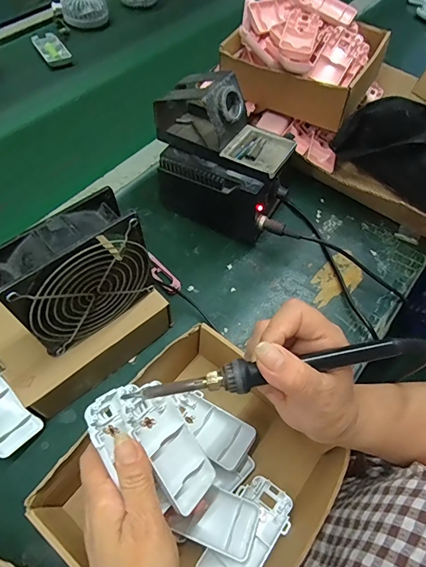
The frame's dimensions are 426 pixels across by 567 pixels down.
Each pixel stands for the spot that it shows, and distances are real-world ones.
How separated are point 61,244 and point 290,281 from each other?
0.290m

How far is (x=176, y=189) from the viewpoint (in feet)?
1.712

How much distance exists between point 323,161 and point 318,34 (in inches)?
6.73

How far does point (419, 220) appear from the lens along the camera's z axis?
1.679ft

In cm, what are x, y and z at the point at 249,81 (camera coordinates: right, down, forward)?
(5.7, -30.8, 60.3)

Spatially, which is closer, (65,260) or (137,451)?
(137,451)

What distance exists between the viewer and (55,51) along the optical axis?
745mm

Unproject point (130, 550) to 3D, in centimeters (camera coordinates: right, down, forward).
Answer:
(-4.9, 15.8, 22.5)

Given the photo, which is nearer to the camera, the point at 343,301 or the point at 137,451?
the point at 137,451

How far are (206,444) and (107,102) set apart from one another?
2.316 ft

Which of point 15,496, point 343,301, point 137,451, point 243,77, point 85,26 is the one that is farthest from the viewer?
point 85,26

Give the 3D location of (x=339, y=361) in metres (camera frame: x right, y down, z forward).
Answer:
(0.086, 0.053, 0.259)

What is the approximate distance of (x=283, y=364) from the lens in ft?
0.775

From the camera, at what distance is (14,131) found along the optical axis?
2.255 feet

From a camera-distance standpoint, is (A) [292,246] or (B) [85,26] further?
(B) [85,26]

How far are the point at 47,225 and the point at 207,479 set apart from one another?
0.777 feet

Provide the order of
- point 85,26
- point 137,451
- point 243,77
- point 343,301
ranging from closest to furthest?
1. point 137,451
2. point 343,301
3. point 243,77
4. point 85,26

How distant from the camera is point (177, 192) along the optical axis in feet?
1.724

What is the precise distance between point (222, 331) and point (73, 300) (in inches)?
6.99

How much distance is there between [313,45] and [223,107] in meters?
0.214

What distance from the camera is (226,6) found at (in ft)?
3.520

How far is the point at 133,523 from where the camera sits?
0.233m

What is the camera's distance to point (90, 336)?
1.268 ft
